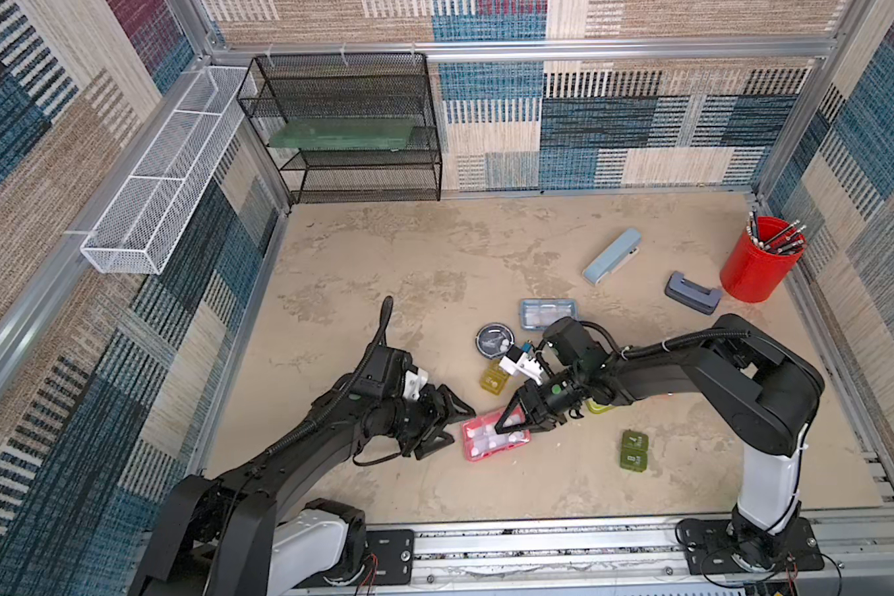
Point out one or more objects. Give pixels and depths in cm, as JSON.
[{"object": "small green two-compartment pillbox", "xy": [633, 456], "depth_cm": 81.9}, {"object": "red pen cup", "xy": [767, 254], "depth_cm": 91.7}, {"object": "black wire mesh shelf", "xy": [339, 122], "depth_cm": 108.7}]
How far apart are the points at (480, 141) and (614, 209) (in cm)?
36.0
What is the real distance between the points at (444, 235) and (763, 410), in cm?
79.8
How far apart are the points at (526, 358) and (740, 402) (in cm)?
42.5
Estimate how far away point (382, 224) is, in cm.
118.6
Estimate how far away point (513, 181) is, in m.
1.255
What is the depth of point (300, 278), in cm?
110.2
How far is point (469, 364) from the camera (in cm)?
94.8
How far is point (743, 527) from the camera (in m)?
0.672
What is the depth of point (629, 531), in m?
0.784
